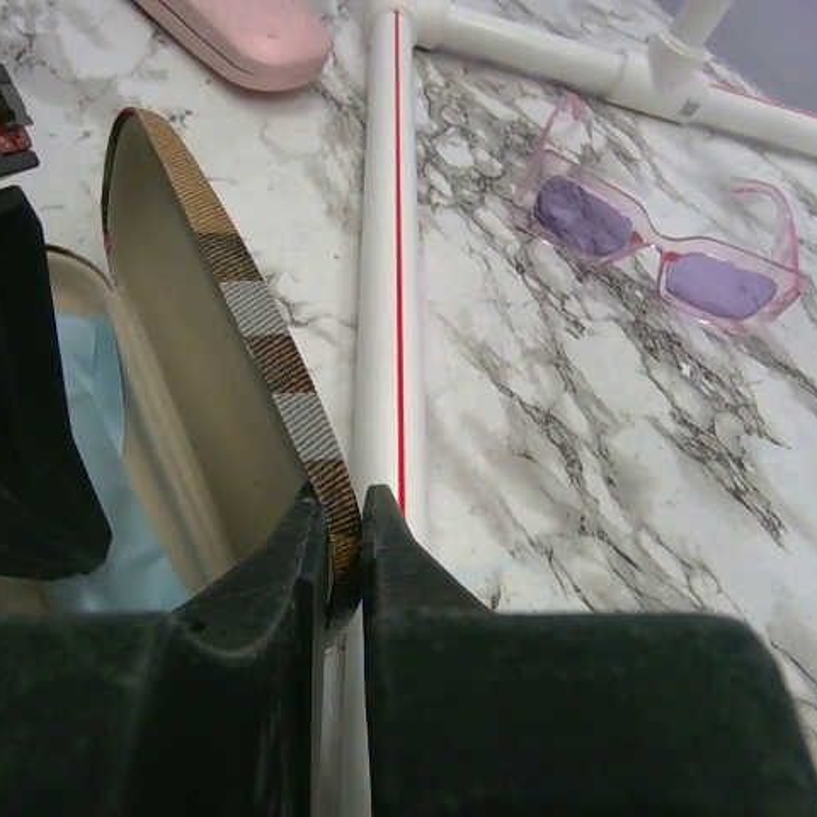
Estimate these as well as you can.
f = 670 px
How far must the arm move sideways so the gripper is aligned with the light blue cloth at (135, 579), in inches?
left by 2.3
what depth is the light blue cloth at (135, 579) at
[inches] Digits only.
6.8
